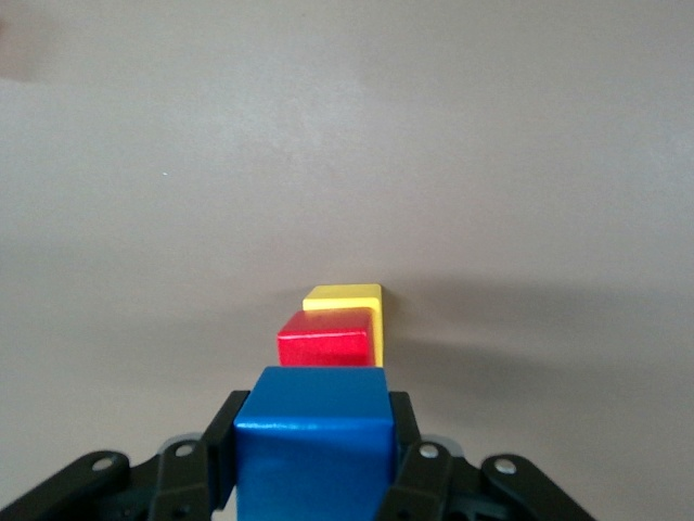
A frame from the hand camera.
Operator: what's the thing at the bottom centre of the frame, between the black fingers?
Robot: a blue block
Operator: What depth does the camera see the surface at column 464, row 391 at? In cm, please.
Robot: Around 32.0 cm.
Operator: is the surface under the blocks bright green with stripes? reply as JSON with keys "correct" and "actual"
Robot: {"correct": false, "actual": "plain grey surface, no stripes"}
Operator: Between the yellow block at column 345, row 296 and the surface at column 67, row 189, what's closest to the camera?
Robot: The yellow block at column 345, row 296 is the nearer one.
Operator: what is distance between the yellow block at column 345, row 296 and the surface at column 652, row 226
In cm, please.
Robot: They're about 22.0 cm apart.
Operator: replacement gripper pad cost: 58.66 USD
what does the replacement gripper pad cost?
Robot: The replacement gripper pad costs 58.66 USD.
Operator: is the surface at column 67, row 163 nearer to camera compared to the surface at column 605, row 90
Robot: No.
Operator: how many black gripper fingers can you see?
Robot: There are two black gripper fingers.
